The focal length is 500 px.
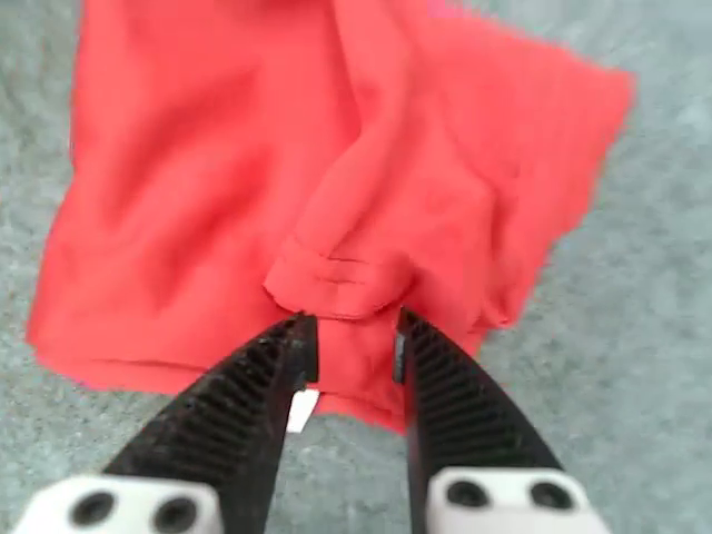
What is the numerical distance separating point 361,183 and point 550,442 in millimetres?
142

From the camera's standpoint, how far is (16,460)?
180 millimetres

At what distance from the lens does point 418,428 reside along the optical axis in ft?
0.30

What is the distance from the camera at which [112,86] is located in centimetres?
13.8

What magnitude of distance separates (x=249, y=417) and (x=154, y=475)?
0.064ft

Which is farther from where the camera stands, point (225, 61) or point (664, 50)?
point (664, 50)

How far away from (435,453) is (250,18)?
13.1 cm

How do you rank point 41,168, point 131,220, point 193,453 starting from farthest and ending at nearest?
point 41,168, point 131,220, point 193,453

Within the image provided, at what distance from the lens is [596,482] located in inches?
8.67

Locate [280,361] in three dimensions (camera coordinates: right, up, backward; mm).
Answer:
(-15, -22, -110)

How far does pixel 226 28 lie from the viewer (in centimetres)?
14.9

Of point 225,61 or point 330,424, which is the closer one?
point 225,61

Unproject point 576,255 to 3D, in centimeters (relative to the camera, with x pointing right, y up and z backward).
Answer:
(8.9, 0.1, -19.9)

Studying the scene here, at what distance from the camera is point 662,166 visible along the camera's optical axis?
0.650 feet

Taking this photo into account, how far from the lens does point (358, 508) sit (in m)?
0.20

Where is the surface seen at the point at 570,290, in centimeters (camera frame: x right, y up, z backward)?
(8.8, -1.3, -20.2)

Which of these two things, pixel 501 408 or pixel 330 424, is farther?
pixel 330 424

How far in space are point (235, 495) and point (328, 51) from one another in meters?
0.13

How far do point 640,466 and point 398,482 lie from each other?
0.11 meters

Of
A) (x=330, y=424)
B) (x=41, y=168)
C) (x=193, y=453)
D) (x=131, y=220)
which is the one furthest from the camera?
(x=330, y=424)

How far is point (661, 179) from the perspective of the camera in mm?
199

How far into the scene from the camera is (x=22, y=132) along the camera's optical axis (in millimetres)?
164

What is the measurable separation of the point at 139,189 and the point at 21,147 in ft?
0.18
